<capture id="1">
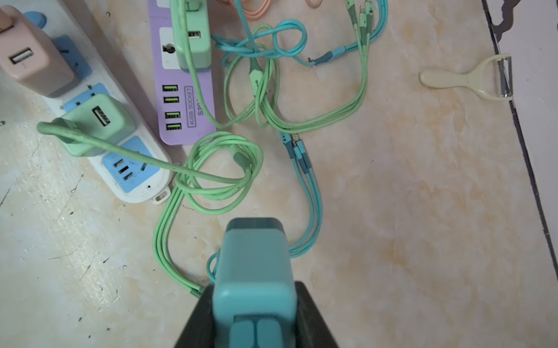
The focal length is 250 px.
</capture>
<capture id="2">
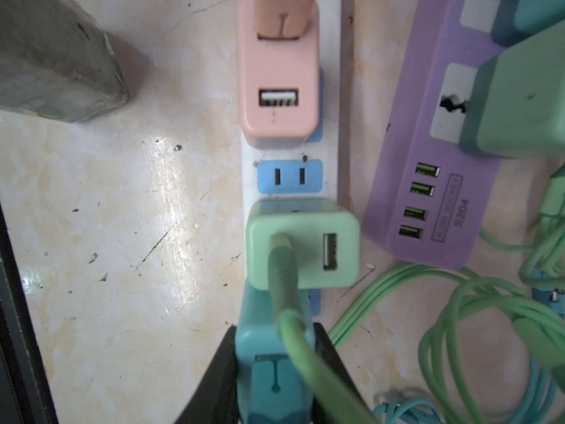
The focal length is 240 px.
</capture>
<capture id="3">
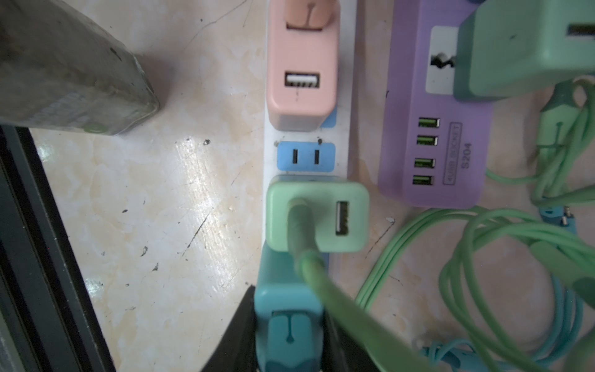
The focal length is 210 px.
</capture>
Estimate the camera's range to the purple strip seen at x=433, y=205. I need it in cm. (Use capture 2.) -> 12.7
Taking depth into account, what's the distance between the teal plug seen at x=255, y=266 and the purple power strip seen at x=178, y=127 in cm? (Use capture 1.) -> 16.4
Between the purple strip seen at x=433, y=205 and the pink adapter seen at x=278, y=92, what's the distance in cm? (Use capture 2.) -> 10.2
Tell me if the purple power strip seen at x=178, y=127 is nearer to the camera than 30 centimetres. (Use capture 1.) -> Yes.
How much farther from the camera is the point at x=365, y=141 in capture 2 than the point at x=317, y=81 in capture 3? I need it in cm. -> 7.4
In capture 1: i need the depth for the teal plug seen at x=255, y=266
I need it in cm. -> 8.3
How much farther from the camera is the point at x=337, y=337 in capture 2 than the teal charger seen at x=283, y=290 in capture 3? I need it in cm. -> 9.9
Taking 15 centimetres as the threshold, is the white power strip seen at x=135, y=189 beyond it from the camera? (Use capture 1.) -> Yes.
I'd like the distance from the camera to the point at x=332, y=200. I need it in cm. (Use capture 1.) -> 30.4
